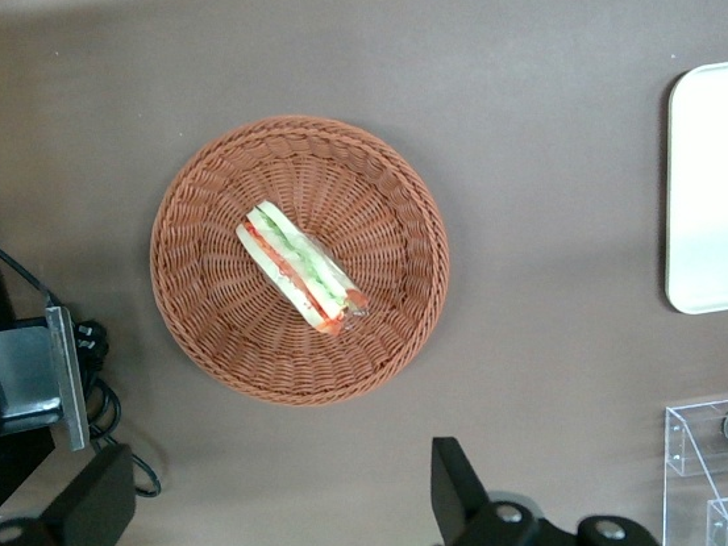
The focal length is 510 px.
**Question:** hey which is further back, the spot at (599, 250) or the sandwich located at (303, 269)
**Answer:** the spot at (599, 250)

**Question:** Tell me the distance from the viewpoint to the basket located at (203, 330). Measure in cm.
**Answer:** about 53.4 cm

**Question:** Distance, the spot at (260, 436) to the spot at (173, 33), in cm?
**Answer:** about 45.1 cm

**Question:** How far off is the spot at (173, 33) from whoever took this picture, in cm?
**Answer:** about 49.8 cm

